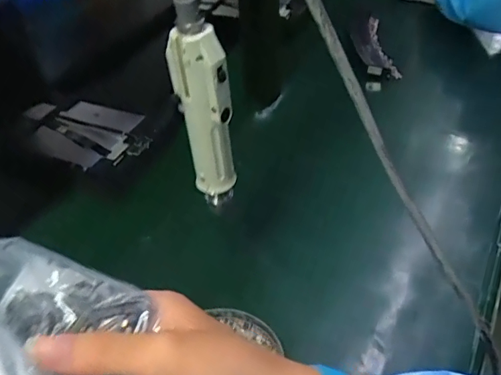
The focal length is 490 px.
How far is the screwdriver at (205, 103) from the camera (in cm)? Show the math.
Opposite edges: (176, 27), (212, 204)
True size across the line of sight ≈ 14.3 cm
Size in the image = √((212 − 176)² + (204 − 27)²) = 181 px
Depth = focal length × true size / size in the image = 490 × 14.3 / 181 = 38.7 cm
